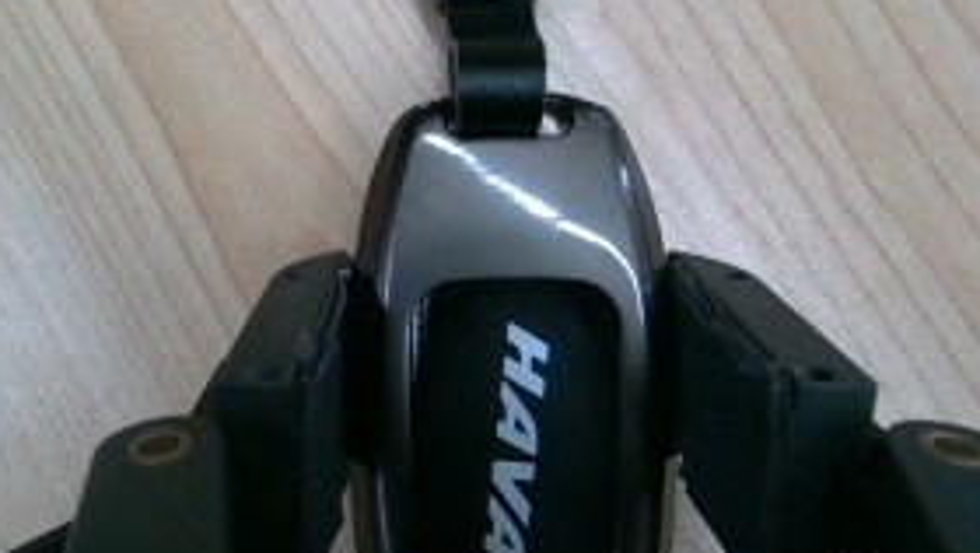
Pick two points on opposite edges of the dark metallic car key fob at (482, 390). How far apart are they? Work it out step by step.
Actual span ≈ 3.3 cm
Endpoints: (355, 390), (649, 390)
Apparent span = 649 - 355 = 294 px
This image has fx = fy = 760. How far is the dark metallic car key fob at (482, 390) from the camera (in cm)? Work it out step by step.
Distance from the camera = focal length · actual span / apparent span = 760 · 3.3 / 294 = 8.5 cm
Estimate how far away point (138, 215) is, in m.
0.113
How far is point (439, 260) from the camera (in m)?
0.085
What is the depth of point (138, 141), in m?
0.114
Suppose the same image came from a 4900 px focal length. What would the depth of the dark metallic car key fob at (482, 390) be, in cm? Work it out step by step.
Distance from the camera = focal length · actual span / apparent span = 4900 · 3.3 / 294 = 55.0 cm
